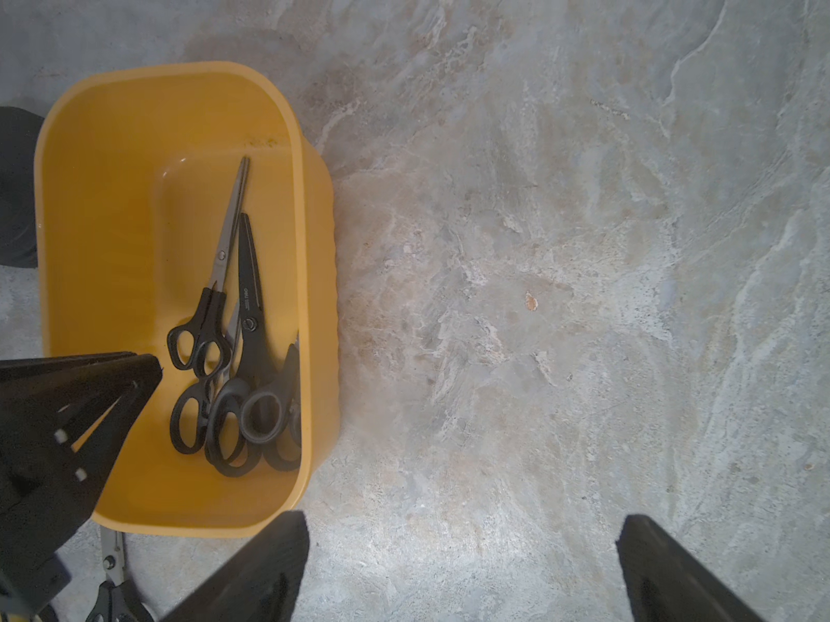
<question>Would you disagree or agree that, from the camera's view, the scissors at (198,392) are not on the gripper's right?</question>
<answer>Agree.</answer>
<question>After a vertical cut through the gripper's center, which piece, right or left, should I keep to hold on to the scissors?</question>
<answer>Left.</answer>
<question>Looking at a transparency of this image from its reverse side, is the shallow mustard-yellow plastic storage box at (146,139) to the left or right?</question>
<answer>Right.</answer>
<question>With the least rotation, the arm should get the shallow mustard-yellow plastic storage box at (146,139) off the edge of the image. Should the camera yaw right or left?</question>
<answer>Right.</answer>
